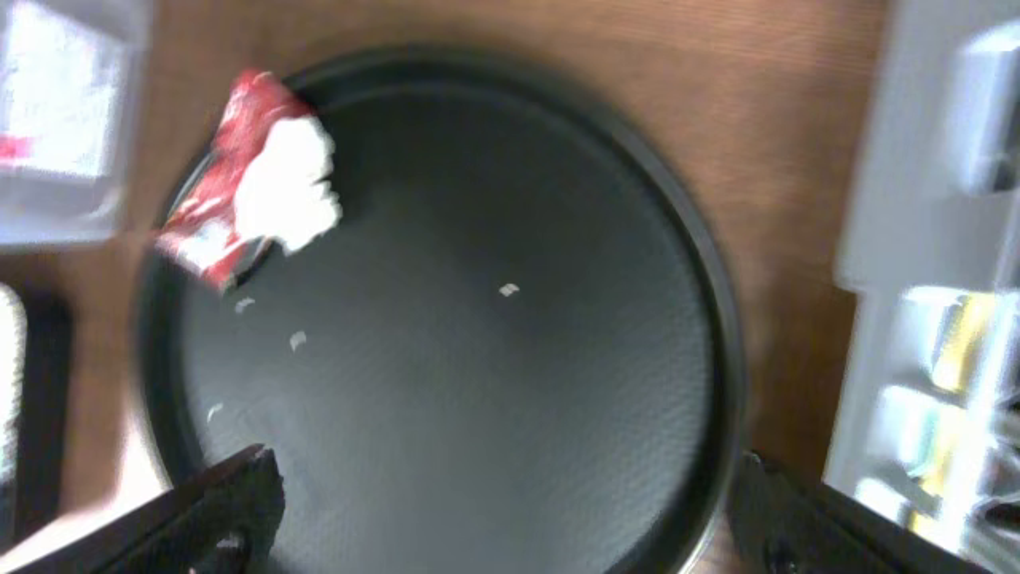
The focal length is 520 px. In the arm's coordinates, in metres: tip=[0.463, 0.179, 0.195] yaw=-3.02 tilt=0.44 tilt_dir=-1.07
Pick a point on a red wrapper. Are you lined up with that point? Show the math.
Red wrapper: at (196, 238)
Where the gripper would land: (568, 340)
Error right in the image ≈ -0.220 m
Error up in the image ≈ 0.057 m
Image right, in the arm's axes = (cos(yaw), sin(yaw)) = (cos(-3.02), sin(-3.02)) = (-0.993, -0.121)
Image up, in the arm's axes = (-sin(yaw), cos(yaw)) = (0.121, -0.993)
Move = error right × image right + error up × image up = -0.220 × (-0.993, -0.121) + 0.057 × (0.121, -0.993) = (0.225, -0.030) m
Target = tip + move = (0.463, 0.179) + (0.225, -0.030) = (0.688, 0.149) m
Distance to move = √(0.225² + (-0.030)²) = 0.227 m
Lined up (within 0.02 m)? 0.227 ≥ 0.02, so no
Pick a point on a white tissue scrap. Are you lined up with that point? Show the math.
White tissue scrap: at (289, 209)
Where the gripper would land: (568, 340)
Error right in the image ≈ -0.153 m
Error up in the image ≈ 0.071 m
Image right, in the arm's axes = (cos(yaw), sin(yaw)) = (cos(-3.02), sin(-3.02)) = (-0.993, -0.121)
Image up, in the arm's axes = (-sin(yaw), cos(yaw)) = (0.121, -0.993)
Move = error right × image right + error up × image up = -0.153 × (-0.993, -0.121) + 0.071 × (0.121, -0.993) = (0.161, -0.052) m
Target = tip + move = (0.463, 0.179) + (0.161, -0.052) = (0.624, 0.127) m
Distance to move = √(0.161² + (-0.052)²) = 0.169 m
Lined up (within 0.02 m)? 0.169 ≥ 0.02, so no
